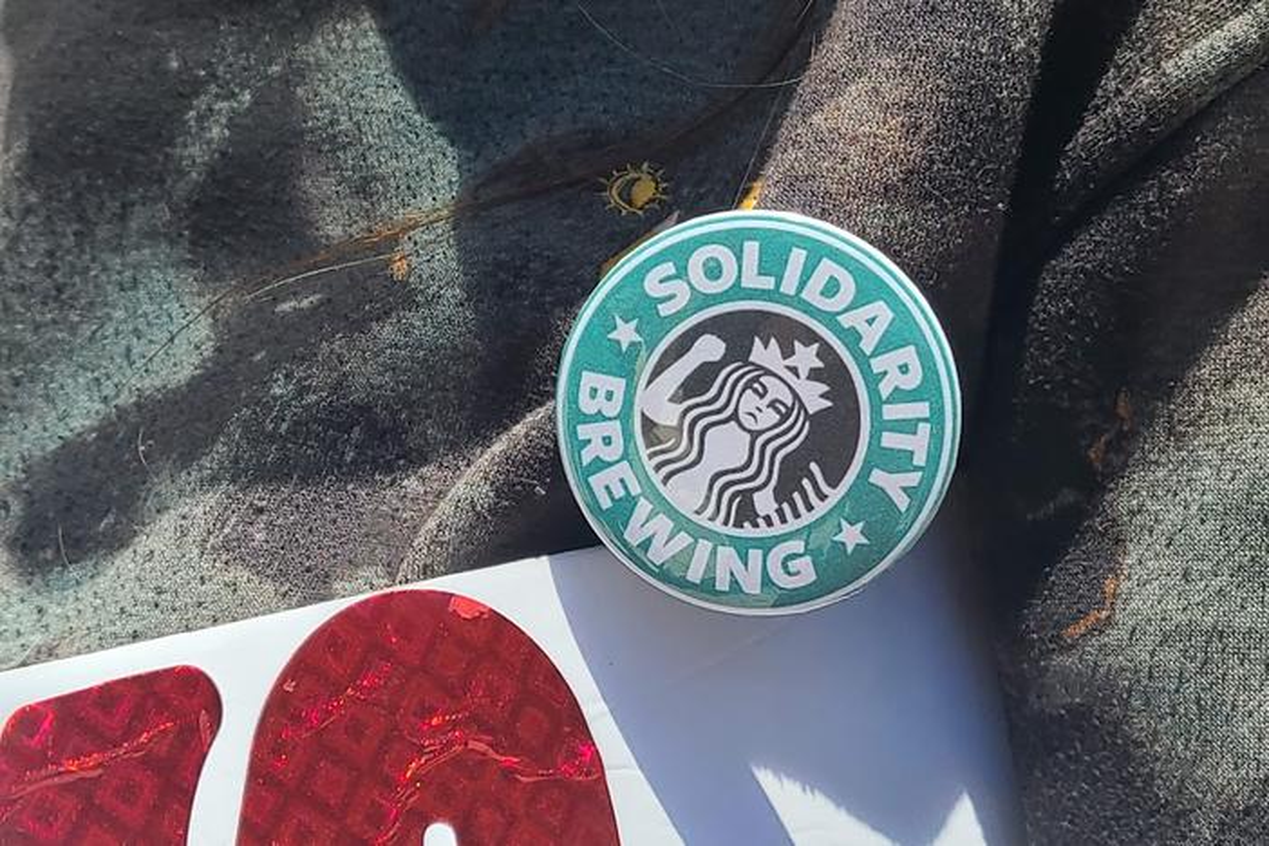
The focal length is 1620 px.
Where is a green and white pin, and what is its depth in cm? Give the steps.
Location: (756, 411)
Edges: (604, 277), (908, 548)
Size in pixels = √((908 - 604)² + (548 - 277)²) = 407 px
Real size ≈ 4.5 cm
Distance = focal length · real size / size in pixels = 1620 · 4.5 / 407 = 17.9 cm
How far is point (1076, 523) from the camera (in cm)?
18.8
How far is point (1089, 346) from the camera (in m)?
0.187
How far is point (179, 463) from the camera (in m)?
0.218
